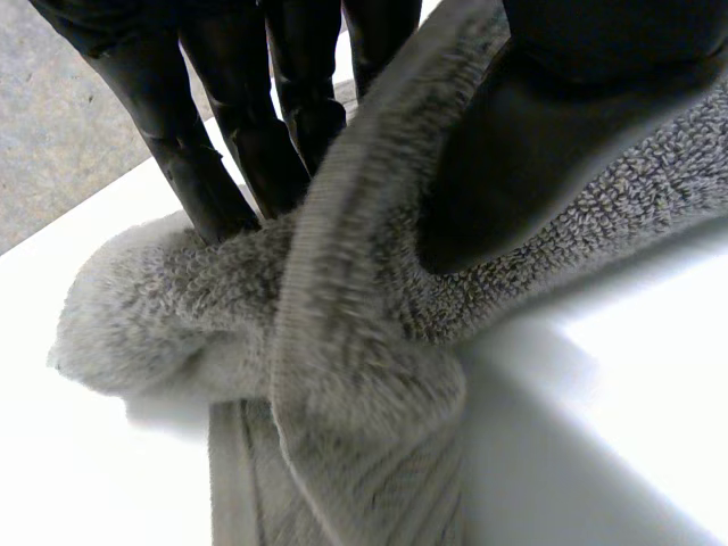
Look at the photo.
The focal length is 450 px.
The distance from the camera to pixel x=59, y=75 comes out to 0.558 meters.
Pixel x=47, y=217 appears at a camera distance of 0.606 meters.
Looking through the camera, pixel x=57, y=56 is about 0.550 meters away.
The z-distance from the camera to pixel x=81, y=123 is 0.587 meters.
From the camera's viewpoint, the farther of pixel x=42, y=35 and pixel x=131, y=164 is pixel x=131, y=164.
In this image, the depth of pixel x=154, y=178 is roughly 0.562 meters.
